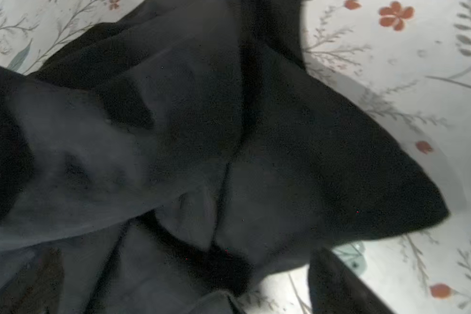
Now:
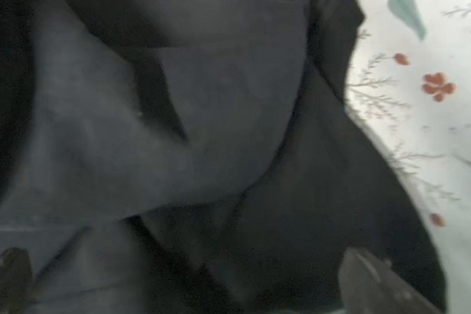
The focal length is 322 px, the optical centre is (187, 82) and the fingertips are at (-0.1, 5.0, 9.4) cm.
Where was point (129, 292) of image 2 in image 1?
[157, 280]
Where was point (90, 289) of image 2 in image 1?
[134, 287]
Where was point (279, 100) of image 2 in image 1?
[222, 72]
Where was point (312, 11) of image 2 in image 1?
out of view
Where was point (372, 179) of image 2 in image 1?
[342, 124]
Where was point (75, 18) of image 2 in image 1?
[41, 81]
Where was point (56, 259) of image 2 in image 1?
[107, 272]
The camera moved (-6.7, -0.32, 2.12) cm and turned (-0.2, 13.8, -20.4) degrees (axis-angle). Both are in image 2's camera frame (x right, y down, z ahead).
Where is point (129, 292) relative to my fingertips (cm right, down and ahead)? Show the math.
Same point in image 1: (157, 280)
Lens distortion: small
Corrected for the turn = (157, 280) rotated by (0.2, -13.8, 20.4) degrees = (3, 255)
Shift in x = 3 - 129 = -126 px
Pixels from centre = 3 - 187 = -184 px
Depth = (focal length * move right - pixels from centre * move ahead) / shift = (322 * (-6.7) - (-184) * 2.12) / (-126) = (-2157.4 - (-390.08)) / (-126) = -1767.32 / (-126) = 14.0 cm
Right of the camera ~ -2.5 cm
Down from the camera ~ 8.5 cm
From the fingertips = (right, down, depth) - fingertips = (-2.5, 8.5, 14.0) - (-0.1, 5.0, 9.4) = (-2.4, 3.5, 4.6) cm
Between the fingers? no
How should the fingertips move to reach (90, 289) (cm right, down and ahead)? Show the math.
Same point in image 1: (134, 287)
Lens distortion: small
Corrected for the turn = (134, 287) rotated by (0.2, -13.8, 20.4) degrees = (-27, 257)
Shift in x = -27 - 90 = -117 px
Pixels from centre = -27 - 187 = -214 px
Depth = (focal length * move right - pixels from centre * move ahead) / shift = (322 * (-6.7) - (-214) * 2.12) / (-117) = (-2157.4 - (-453.68)) / (-117) = -1703.72 / (-117) = 14.6 cm
Right of the camera ~ -4.4 cm
Down from the camera ~ 8.8 cm
From the fingertips = (right, down, depth) - fingertips = (-4.4, 8.8, 14.6) - (-0.1, 5.0, 9.4) = (-4.3, 3.8, 5.2) cm
Between the fingers? no
